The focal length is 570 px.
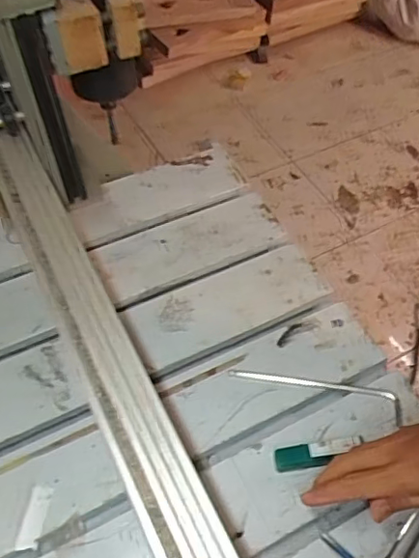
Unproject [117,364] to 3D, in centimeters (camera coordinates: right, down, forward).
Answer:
(-6.1, 5.7, 37.9)

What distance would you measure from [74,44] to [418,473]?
1.452ft

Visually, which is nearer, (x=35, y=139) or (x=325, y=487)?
(x=325, y=487)

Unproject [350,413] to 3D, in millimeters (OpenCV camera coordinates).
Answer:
(147, 140, 577)

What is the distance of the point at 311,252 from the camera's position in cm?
170.3

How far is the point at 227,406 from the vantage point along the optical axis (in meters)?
0.58

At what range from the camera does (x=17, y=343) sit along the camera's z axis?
2.070 ft

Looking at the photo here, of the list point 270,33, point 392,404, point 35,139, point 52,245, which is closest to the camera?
point 52,245

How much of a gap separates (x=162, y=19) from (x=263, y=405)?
5.467 feet

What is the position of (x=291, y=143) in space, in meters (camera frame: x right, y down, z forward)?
(0.289, -0.476, 1.977)

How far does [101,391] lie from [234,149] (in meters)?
1.67

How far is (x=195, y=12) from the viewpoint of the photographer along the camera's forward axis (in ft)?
6.36

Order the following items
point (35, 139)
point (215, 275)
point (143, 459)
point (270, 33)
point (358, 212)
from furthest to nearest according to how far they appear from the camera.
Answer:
point (270, 33) → point (358, 212) → point (215, 275) → point (35, 139) → point (143, 459)

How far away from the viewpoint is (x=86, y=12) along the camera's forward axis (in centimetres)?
46.9

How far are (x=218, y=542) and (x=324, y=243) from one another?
4.844 feet

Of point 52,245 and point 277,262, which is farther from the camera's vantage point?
point 277,262

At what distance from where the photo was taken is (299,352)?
2.037 ft

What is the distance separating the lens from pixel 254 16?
208.3cm

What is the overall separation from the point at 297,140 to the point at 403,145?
1.225 ft

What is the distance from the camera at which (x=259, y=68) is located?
2.23m

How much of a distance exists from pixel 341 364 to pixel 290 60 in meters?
1.89

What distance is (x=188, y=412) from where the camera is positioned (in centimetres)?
57.9

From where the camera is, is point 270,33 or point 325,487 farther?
point 270,33
